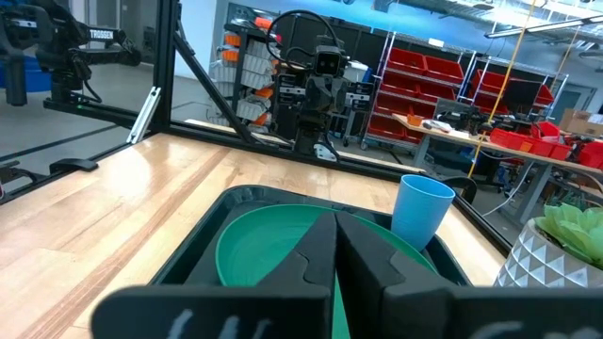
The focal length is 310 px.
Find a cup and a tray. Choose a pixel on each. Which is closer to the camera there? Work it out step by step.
Cup: at (424, 201), depth ≈ 41.1 cm
Tray: at (189, 267), depth ≈ 31.9 cm
Compare the depths: 31.9 < 41.1
Closer: tray
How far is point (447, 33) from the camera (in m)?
4.266
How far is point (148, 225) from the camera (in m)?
0.379
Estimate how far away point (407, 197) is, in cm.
42.9
